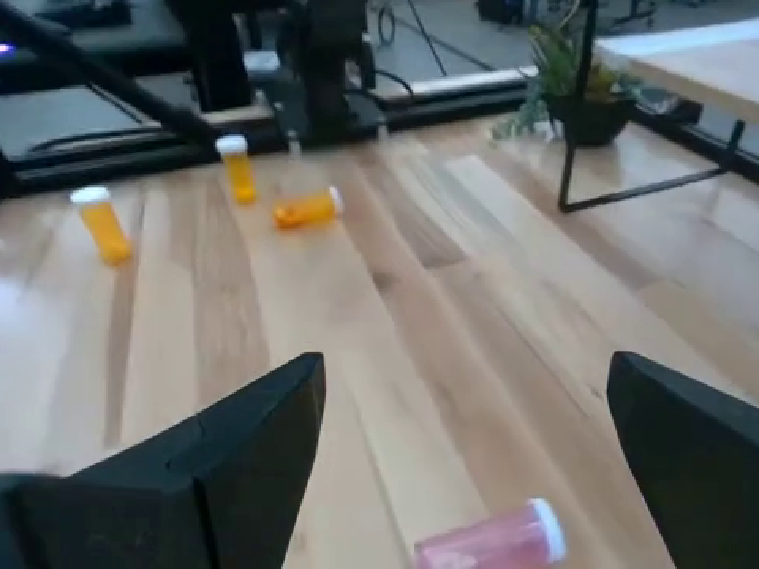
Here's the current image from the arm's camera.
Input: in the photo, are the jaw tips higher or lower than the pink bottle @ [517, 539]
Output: higher
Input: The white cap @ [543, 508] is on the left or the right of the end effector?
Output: right
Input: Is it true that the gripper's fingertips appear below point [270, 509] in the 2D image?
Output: no
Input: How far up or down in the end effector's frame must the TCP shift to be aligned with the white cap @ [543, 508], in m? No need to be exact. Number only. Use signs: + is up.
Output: -0.12
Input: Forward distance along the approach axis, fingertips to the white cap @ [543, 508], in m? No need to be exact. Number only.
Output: 0.08
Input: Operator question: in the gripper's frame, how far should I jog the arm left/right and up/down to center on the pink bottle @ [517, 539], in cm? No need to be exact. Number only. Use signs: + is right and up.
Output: [+3, -13]
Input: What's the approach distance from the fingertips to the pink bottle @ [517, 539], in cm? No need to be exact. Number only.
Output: 8
